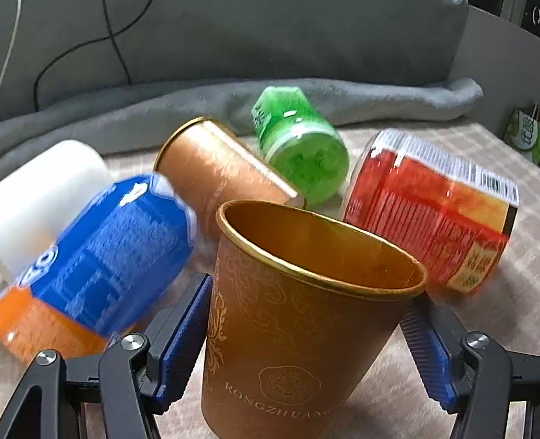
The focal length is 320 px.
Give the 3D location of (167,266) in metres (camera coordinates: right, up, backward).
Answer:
(-0.053, -0.025, -0.159)

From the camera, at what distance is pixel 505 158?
340 millimetres

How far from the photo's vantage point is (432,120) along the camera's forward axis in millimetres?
387

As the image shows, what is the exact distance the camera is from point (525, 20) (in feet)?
3.931

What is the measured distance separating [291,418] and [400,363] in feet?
0.299

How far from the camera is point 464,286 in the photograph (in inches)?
6.26

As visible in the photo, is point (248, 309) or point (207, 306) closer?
point (248, 309)

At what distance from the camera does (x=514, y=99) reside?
1.780 feet

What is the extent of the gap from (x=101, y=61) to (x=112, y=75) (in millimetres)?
20

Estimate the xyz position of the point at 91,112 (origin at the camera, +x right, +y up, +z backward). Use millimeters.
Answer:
(-184, 103, -277)

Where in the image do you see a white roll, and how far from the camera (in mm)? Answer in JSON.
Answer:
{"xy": [36, 197], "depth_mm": 145}

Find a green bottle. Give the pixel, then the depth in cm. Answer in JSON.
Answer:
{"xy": [301, 140], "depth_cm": 21.0}

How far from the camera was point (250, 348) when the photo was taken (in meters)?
0.081

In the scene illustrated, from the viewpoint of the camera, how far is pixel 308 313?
0.070 metres

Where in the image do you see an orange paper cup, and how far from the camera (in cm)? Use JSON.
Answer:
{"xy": [291, 327], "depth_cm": 7.3}

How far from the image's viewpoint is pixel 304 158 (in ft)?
0.717

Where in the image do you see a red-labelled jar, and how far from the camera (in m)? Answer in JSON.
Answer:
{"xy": [437, 213], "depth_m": 0.151}

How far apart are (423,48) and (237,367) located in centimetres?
48.1

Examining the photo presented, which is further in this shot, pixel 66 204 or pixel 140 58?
pixel 140 58

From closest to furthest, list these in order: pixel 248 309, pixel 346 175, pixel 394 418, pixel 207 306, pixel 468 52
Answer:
pixel 248 309, pixel 207 306, pixel 394 418, pixel 346 175, pixel 468 52

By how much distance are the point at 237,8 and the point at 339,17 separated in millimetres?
127
